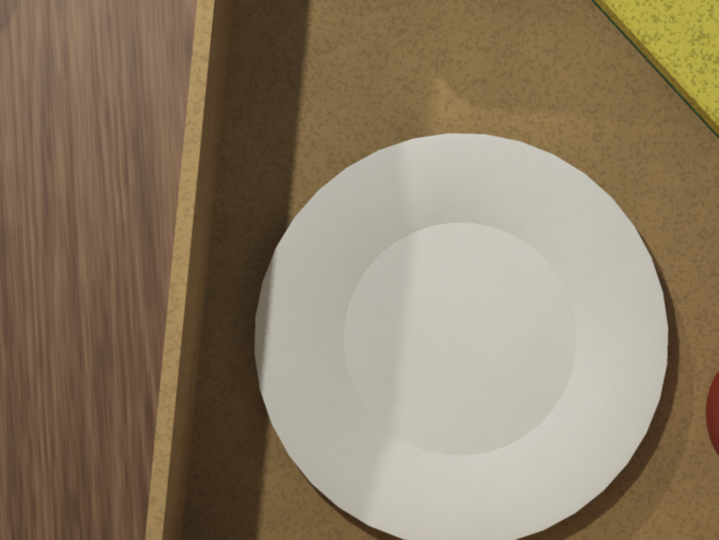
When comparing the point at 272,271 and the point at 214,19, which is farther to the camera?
the point at 272,271

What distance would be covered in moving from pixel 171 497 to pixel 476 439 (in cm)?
16.5

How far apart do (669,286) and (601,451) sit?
0.087 m

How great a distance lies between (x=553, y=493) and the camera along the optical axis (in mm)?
997

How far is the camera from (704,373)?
3.308 feet

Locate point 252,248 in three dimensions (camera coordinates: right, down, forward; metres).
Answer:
(-0.052, -0.010, 1.007)

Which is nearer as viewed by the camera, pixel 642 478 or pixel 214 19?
pixel 214 19

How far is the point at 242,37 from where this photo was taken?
1004 mm

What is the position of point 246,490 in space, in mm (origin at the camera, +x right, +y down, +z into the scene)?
(-55, 107, 1010)

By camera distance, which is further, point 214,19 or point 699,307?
point 699,307

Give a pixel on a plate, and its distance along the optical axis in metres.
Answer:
(460,339), 1.004 metres

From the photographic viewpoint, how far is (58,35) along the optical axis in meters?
1.007

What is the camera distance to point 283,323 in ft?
3.264

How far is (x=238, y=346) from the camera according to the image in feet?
3.307

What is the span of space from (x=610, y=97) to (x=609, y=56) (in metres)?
0.020

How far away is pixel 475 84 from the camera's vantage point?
1.005 meters

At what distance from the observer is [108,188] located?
1009 mm

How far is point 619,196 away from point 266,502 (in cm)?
22.6
